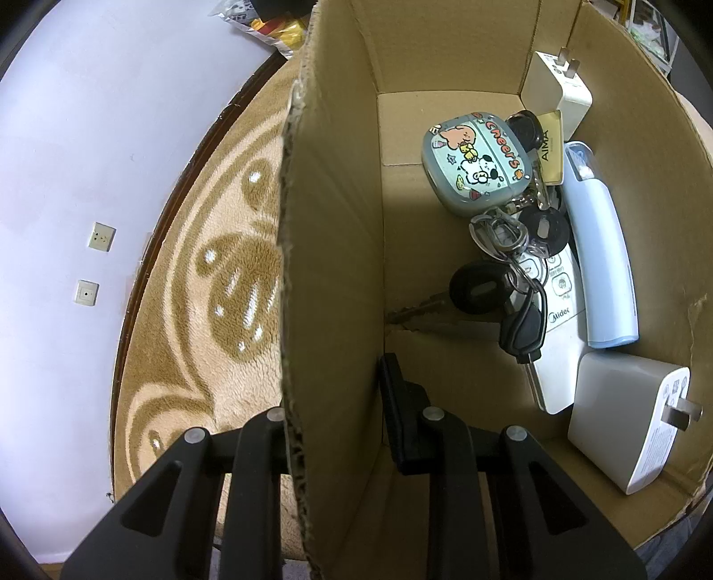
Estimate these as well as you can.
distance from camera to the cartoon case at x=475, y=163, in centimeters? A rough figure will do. 12 centimeters.
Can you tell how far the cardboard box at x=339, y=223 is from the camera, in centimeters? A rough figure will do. 8 centimeters.
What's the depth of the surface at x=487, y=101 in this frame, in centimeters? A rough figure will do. 15 centimeters.
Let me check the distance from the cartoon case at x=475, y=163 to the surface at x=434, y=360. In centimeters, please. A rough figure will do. 10 centimeters.
